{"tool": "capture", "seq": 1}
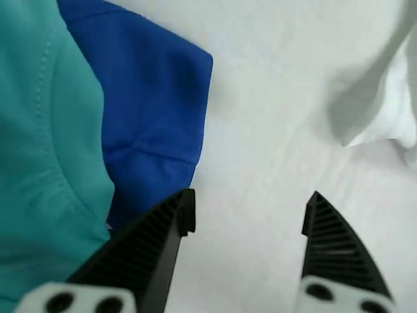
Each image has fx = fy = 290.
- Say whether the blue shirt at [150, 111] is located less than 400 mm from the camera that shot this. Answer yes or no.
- yes
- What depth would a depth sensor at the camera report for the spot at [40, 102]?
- 117 mm
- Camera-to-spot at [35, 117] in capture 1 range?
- 117 mm
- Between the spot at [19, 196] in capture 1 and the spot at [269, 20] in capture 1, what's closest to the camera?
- the spot at [19, 196] in capture 1
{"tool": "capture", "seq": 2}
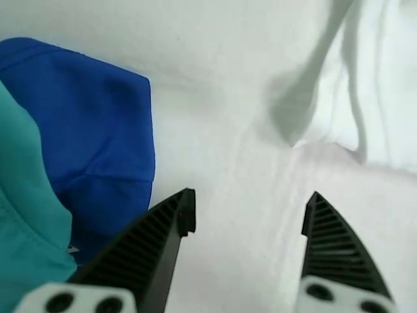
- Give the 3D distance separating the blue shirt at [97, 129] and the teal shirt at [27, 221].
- 57 mm
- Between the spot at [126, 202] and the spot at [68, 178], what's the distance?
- 35 mm
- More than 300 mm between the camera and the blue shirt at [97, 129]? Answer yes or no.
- no
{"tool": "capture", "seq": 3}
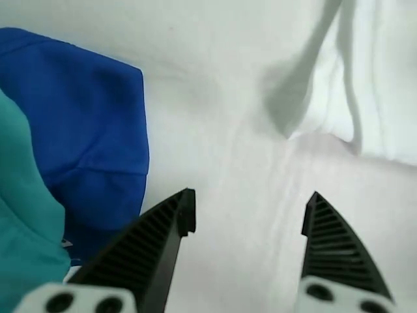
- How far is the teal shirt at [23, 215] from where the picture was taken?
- 143 mm
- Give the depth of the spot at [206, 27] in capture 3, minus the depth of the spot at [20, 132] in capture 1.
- 36 mm
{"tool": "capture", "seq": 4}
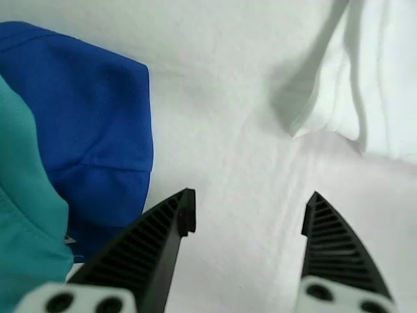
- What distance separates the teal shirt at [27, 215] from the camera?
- 143 mm
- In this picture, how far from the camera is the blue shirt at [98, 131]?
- 162 mm
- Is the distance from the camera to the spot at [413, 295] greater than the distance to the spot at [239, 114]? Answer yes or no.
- yes
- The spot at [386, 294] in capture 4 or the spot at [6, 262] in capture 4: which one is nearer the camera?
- the spot at [386, 294] in capture 4
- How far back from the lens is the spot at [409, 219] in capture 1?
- 187 mm
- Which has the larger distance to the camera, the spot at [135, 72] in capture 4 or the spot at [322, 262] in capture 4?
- the spot at [135, 72] in capture 4
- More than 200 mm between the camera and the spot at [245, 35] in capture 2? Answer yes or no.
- no
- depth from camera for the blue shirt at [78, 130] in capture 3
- 159 mm
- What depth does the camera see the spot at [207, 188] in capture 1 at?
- 187 mm
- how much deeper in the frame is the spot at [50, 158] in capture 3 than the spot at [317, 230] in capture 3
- 50 mm
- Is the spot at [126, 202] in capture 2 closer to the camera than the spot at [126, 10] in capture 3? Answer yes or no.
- no
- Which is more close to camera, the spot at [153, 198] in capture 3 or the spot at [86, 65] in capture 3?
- the spot at [86, 65] in capture 3
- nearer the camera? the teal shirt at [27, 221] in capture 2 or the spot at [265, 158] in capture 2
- the teal shirt at [27, 221] in capture 2
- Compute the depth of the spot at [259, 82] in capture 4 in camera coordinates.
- 164 mm
